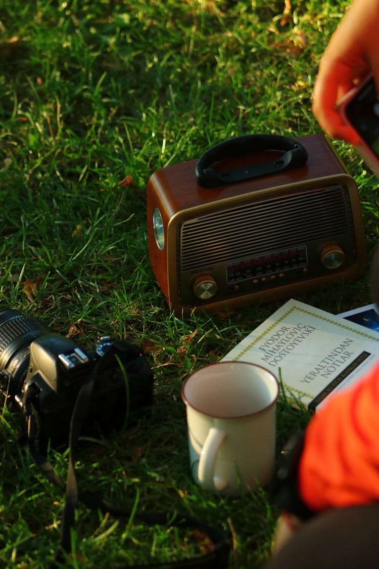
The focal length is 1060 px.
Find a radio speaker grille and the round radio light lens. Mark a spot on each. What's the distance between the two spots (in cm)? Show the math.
Radio speaker grille: pixel (265, 227), depth ≈ 109.5 cm
Round radio light lens: pixel (158, 228), depth ≈ 112.7 cm
Offset across the image ≈ 11.2 cm
Depth offset = 112.7 − 109.5 = 3.2 cm
Straight-line distance = √(offset across the image² + depth offset²) = √(11.2² + 3.2²) = 11.6 cm
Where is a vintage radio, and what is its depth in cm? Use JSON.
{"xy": [252, 223], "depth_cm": 109.1}
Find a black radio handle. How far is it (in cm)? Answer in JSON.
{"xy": [246, 148], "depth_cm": 110.8}
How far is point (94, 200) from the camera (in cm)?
132.5
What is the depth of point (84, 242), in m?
1.26
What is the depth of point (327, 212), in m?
1.11
